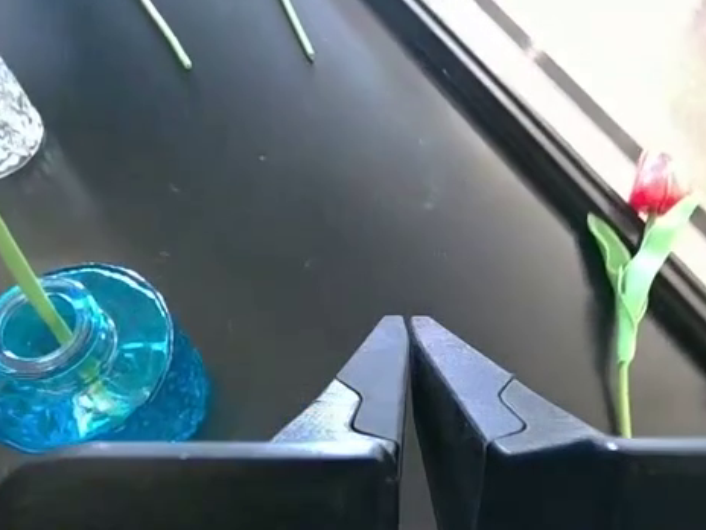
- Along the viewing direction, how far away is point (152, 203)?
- Maybe 28.1 centimetres.
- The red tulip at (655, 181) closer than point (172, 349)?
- nope
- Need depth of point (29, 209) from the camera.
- 27.1 centimetres.
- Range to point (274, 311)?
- 26.1 centimetres or so.
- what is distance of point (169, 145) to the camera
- Depth: 30.0 centimetres.
